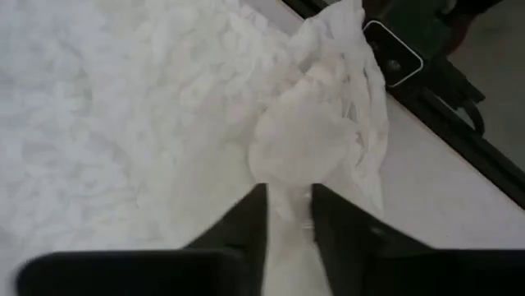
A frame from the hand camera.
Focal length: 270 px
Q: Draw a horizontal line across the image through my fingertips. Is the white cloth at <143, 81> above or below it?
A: above
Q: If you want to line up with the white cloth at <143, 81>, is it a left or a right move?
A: left
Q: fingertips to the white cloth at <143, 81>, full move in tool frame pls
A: left by 10.8 centimetres, then up by 3.5 centimetres, then forward by 12.0 centimetres
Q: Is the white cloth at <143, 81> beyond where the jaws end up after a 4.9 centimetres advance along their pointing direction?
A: yes
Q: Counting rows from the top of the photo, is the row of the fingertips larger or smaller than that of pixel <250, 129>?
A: larger
